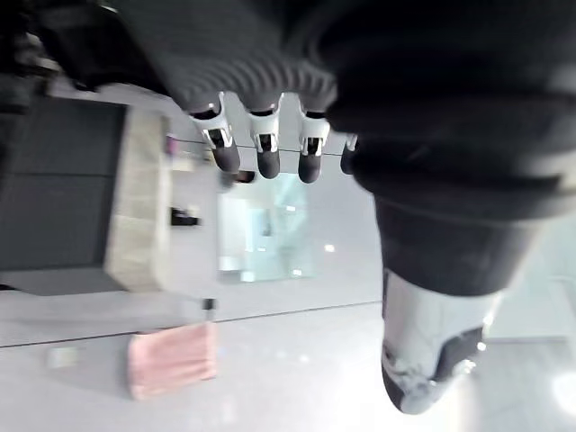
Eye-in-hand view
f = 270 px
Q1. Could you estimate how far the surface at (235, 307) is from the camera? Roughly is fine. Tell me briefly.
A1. 138 cm or so.

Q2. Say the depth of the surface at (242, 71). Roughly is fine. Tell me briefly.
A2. Looks like 7 cm.

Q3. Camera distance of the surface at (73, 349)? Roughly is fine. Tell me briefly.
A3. Depth: 113 cm.

